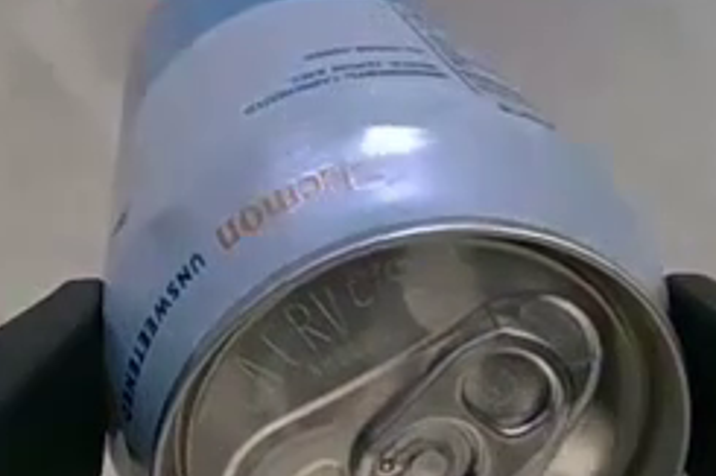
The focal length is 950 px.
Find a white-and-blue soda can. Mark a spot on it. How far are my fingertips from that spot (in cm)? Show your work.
Where the fingertips would meet: at (395, 319), depth ≈ 10.9 cm
White-and-blue soda can: at (398, 392), depth ≈ 9.2 cm
Forward = object depth − fingertip depth = 9.2 − 10.9 = -1.7 cm
Right of the fingertips ≈ -0.1 cm
Down from the fingertips ≈ 0.4 cm
Straight-line distance = √(forward² + right² + down²) = √((-1.7)² + (-0.1)² + 0.4²) = 1.7 cm
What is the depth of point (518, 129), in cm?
9.8
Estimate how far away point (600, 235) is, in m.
0.090
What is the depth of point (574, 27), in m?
0.230
